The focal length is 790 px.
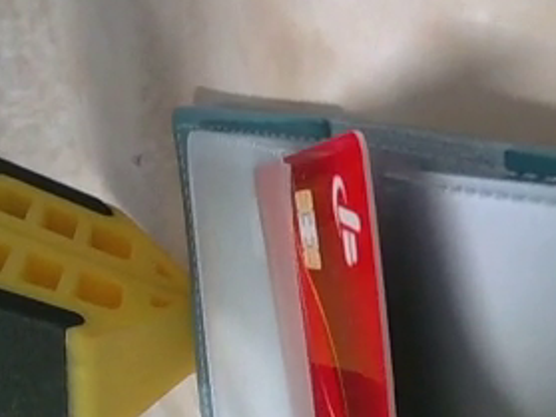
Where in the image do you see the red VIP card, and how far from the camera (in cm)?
(347, 346), 10.1 cm

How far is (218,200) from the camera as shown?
14.8 cm

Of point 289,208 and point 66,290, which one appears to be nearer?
point 289,208

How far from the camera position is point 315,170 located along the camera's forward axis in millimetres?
104

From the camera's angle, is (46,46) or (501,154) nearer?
(501,154)

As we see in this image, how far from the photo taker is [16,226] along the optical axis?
17.3cm

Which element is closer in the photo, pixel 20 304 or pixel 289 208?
pixel 289 208

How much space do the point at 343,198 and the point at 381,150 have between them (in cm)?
1.4

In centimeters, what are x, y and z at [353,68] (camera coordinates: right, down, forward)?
(1.1, -2.0, 11.4)

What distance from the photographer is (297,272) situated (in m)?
0.117

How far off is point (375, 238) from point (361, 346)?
0.049 ft

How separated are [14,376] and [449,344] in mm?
95

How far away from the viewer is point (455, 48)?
94 millimetres

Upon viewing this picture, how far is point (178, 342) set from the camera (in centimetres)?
17.7

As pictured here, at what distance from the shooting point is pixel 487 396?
92 millimetres

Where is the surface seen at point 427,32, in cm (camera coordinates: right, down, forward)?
(1.9, -2.2, 9.8)

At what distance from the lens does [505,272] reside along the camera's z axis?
8.6cm

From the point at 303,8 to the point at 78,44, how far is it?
0.453ft
